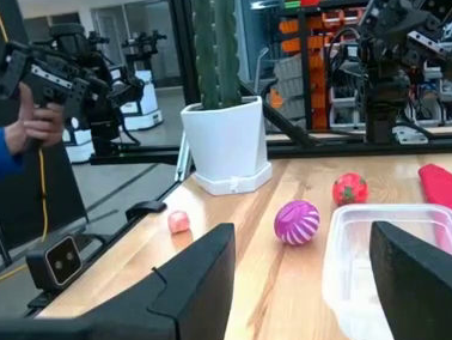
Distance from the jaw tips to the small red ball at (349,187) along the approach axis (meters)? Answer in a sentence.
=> The forward offset of the small red ball at (349,187) from the gripper's fingertips along the approach axis is 0.376 meters.
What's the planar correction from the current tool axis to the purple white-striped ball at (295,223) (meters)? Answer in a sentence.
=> To center the purple white-striped ball at (295,223) on the tool axis, the gripper moves 0.025 meters to the right and 0.154 meters down.
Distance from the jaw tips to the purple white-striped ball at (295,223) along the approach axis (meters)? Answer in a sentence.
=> The forward offset of the purple white-striped ball at (295,223) from the gripper's fingertips along the approach axis is 0.298 meters.
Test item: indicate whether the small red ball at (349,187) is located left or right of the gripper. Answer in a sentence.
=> To bring the tool in line with the small red ball at (349,187), nudge it right.
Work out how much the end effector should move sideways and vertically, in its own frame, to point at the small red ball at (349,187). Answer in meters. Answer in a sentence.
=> In the gripper's own frame, pointing the fingers straight at the small red ball at (349,187) calls for a shift of 0.101 meters to the right and 0.142 meters down.
